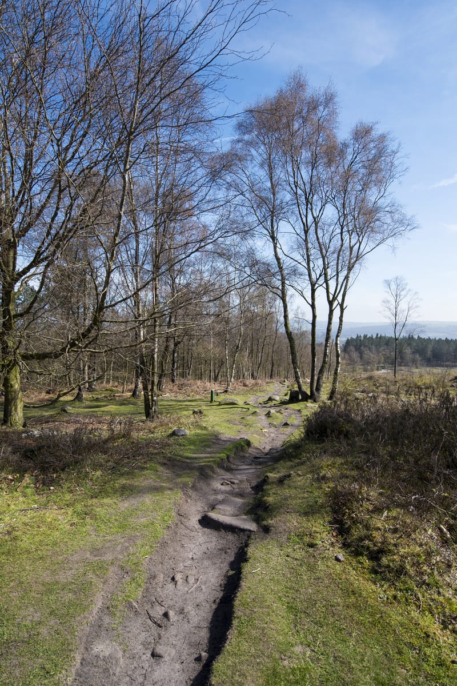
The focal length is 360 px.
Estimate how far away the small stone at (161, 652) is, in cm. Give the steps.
Opposite edges: (151, 651), (174, 652)
Actual span: about 18.4 cm
Span in the image = sqrt((174 - 151)^2 + (652 - 651)^2) = 23 px
Depth = focal length * actual span / span in the image = 360 * 18.4 / 23 = 288.0 cm
